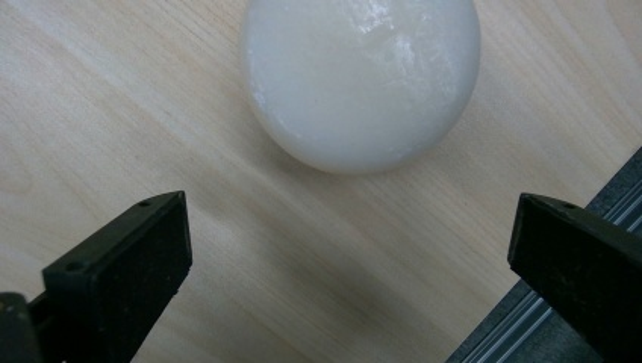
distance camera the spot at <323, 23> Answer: 8.1 cm or so.
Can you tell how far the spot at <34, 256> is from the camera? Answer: Estimated at 12.4 cm.
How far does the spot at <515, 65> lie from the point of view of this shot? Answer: It's about 12.4 cm away.
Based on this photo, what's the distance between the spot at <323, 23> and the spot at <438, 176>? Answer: Best guess: 7.6 cm.
